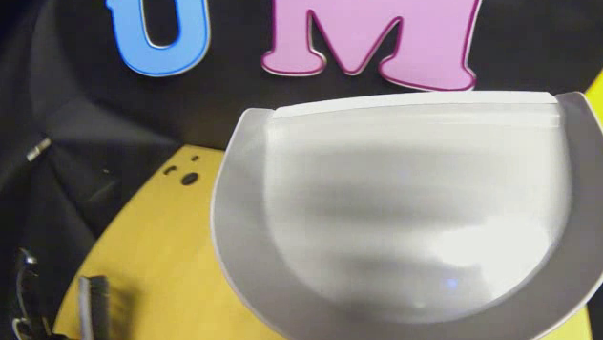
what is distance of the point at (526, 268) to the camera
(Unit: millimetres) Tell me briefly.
110 mm.
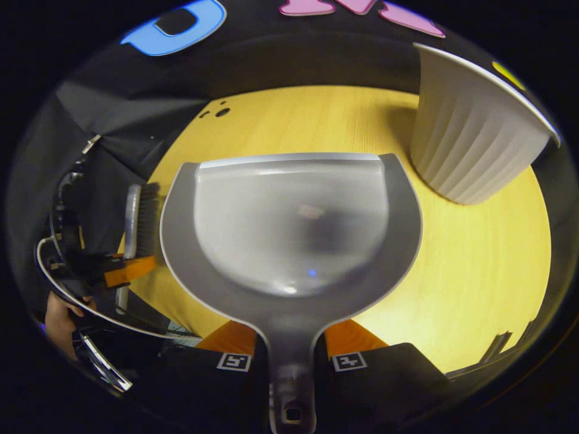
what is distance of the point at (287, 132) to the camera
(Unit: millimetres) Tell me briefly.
355 mm.
